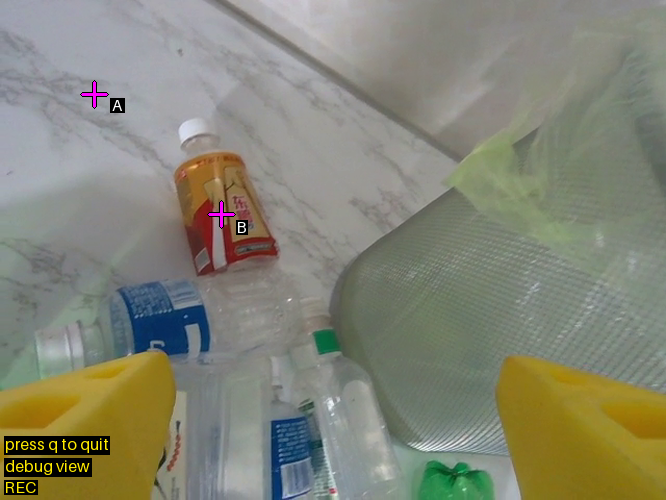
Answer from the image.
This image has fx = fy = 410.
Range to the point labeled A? 0.334 m.
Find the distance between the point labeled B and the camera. 0.297 m.
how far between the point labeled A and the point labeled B 0.159 m.
